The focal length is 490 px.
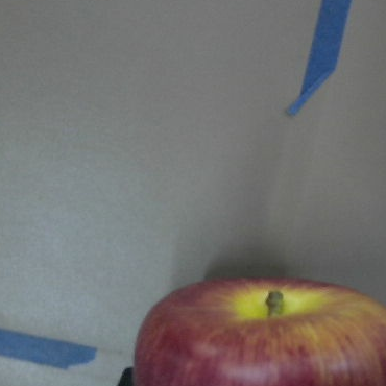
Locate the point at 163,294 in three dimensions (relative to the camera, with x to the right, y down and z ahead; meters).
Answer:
(-0.011, 0.036, 0.173)

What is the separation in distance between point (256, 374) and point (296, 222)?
7.9 centimetres

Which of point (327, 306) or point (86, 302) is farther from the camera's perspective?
point (86, 302)

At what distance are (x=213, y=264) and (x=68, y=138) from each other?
0.067 m

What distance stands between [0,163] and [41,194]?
0.058 ft

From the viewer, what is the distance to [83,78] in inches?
6.77

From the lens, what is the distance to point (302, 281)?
14.5 cm

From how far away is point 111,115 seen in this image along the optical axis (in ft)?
0.563

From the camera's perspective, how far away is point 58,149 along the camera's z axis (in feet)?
0.570

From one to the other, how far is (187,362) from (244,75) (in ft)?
0.332

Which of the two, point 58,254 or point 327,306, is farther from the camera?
point 58,254

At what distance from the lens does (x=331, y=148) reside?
0.167 meters

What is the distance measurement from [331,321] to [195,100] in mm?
91

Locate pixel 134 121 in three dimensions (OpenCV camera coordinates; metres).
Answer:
(-0.020, -0.025, 0.171)

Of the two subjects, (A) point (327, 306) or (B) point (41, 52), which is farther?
(B) point (41, 52)

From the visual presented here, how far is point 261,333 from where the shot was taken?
4.17 inches

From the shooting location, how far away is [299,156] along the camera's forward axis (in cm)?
16.8

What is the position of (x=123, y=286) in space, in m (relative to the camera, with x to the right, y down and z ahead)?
(-0.025, 0.033, 0.174)

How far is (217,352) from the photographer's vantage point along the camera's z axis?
104mm

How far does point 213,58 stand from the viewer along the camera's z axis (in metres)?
0.168
